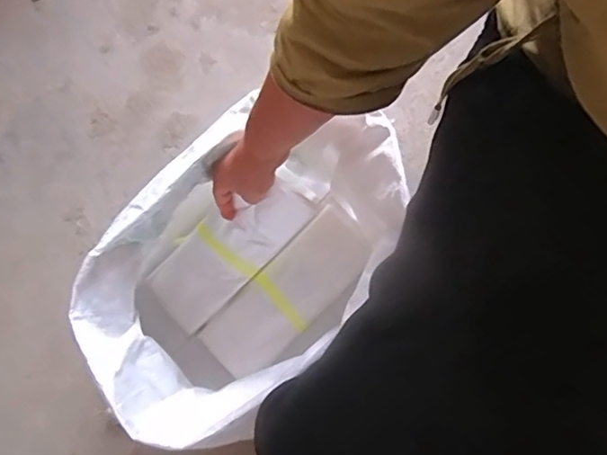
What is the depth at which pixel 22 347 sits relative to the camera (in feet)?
2.657

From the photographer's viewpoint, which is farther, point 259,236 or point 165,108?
point 165,108

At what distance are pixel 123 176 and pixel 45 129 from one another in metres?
0.164

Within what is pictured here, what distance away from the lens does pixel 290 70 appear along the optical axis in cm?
44.9

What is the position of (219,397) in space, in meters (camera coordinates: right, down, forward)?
(-0.090, 0.183, 0.596)

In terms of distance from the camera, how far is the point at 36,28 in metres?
0.918

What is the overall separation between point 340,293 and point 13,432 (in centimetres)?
50.5

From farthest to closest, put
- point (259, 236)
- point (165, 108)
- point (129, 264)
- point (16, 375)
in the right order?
point (165, 108) > point (16, 375) > point (259, 236) > point (129, 264)

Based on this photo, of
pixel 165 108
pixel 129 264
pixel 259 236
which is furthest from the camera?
pixel 165 108

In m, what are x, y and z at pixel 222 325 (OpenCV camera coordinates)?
(-0.114, 0.137, 0.774)

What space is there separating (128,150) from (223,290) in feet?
0.910

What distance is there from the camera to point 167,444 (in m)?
0.518

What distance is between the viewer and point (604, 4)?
22.6cm

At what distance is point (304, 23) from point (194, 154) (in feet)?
0.816

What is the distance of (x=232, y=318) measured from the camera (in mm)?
779

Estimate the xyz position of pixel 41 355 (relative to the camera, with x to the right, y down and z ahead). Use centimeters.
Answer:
(-38.5, 18.8, 80.6)

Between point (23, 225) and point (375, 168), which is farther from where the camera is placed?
point (23, 225)

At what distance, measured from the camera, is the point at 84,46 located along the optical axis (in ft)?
2.984

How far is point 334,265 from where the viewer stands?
2.664 feet

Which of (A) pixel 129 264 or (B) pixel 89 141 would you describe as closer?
(A) pixel 129 264

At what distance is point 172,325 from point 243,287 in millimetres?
112

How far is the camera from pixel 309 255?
0.813 meters

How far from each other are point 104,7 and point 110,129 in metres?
0.226
